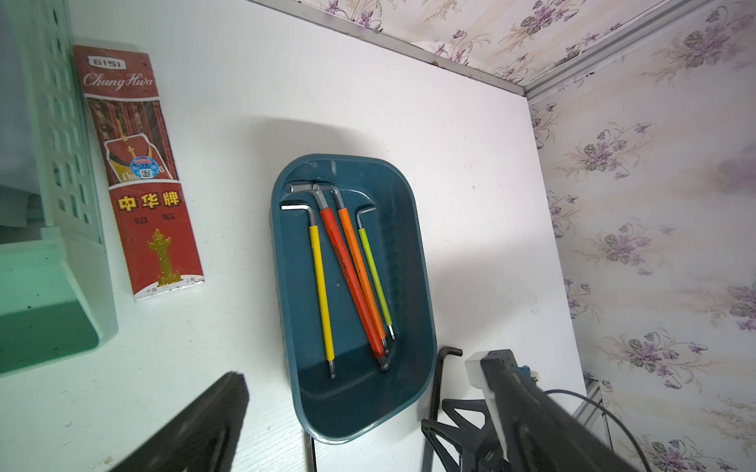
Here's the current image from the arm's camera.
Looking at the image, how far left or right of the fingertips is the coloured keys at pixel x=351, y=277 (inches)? 1 in to the left.
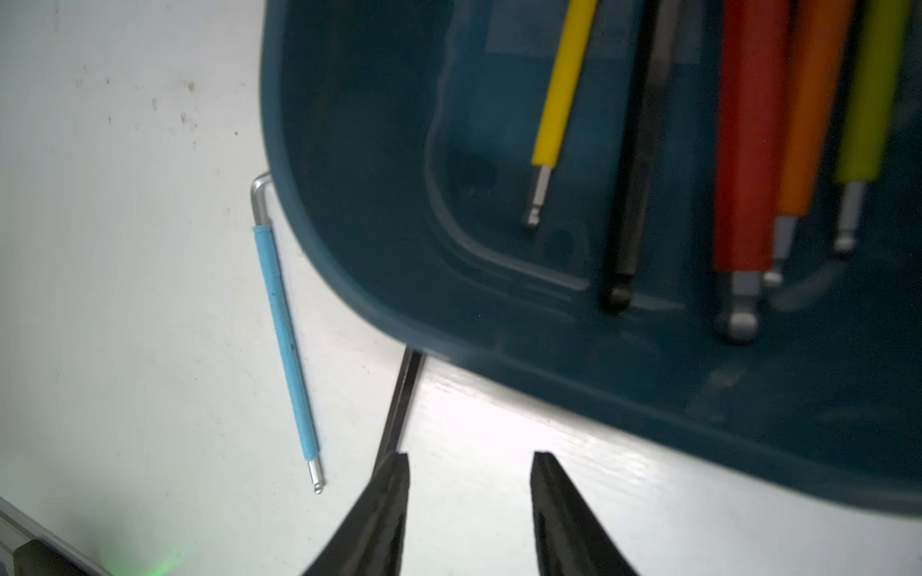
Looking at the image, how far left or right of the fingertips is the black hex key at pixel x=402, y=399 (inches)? 1 in to the left.
